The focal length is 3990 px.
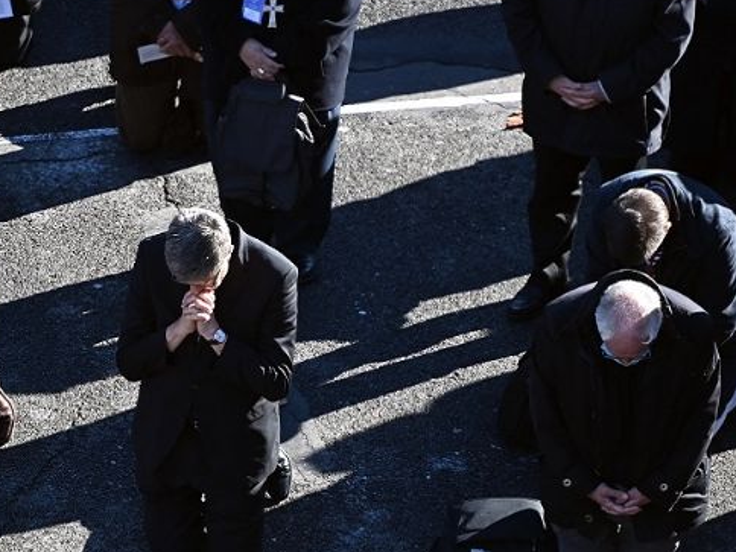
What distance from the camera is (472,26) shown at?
22.6 m

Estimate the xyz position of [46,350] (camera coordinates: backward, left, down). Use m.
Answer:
(-17.68, 1.43, 0.33)

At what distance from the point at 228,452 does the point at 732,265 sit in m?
2.06

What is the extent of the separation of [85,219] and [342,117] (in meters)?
2.02

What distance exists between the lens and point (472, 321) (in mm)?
18084

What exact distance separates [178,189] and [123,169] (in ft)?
1.50

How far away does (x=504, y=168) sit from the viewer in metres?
20.1

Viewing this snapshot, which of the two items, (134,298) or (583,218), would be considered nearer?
(134,298)

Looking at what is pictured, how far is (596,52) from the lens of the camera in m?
17.0

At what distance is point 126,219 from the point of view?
762 inches

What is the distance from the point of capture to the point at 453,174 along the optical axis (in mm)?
20039

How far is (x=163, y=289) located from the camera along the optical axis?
14.8 m

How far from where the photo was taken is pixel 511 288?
729 inches

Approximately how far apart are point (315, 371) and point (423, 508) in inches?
65.9

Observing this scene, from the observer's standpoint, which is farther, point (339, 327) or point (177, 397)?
point (339, 327)

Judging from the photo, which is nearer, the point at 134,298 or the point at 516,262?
the point at 134,298

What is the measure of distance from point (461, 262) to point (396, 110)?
2376 mm

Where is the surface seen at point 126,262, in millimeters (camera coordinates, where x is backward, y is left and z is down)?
(-18772, 1135, -65)

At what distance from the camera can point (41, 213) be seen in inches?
766

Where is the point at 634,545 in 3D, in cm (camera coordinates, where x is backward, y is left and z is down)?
(-1498, -100, 101)

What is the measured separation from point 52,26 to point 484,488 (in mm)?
7136
